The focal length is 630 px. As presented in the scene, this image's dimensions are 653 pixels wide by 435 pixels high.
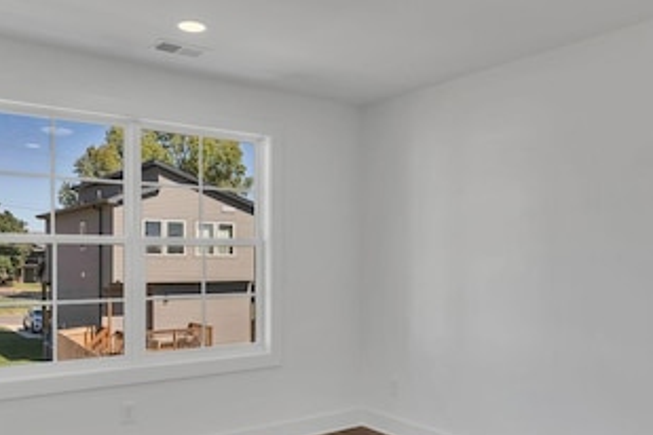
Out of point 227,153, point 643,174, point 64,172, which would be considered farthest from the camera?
point 227,153

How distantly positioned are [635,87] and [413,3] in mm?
1256

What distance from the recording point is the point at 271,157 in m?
4.62

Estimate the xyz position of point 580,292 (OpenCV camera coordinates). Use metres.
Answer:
(1.42, 0.43, 3.47)

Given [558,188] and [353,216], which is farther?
[353,216]

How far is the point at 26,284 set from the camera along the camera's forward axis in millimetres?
3680

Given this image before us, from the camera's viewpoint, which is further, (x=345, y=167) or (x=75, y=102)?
(x=345, y=167)

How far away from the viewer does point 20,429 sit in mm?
3462

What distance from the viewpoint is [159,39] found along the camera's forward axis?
357cm

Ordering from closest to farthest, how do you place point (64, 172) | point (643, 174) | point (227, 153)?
point (643, 174) → point (64, 172) → point (227, 153)

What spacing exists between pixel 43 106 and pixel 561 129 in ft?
9.79

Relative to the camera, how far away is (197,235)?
438 centimetres

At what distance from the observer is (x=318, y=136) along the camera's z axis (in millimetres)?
4858

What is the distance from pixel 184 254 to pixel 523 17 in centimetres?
257

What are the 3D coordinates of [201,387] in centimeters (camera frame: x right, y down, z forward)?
(-84, 115, 416)

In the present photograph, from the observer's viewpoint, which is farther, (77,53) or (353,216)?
(353,216)

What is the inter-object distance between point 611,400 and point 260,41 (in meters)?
2.73

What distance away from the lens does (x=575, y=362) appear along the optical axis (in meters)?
3.45

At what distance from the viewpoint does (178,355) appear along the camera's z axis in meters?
4.19

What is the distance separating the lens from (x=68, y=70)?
12.4 ft

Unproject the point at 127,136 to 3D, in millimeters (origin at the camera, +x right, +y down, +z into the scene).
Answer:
(-1263, -506, 4056)

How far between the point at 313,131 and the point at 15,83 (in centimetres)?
206

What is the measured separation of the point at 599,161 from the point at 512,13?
94 cm
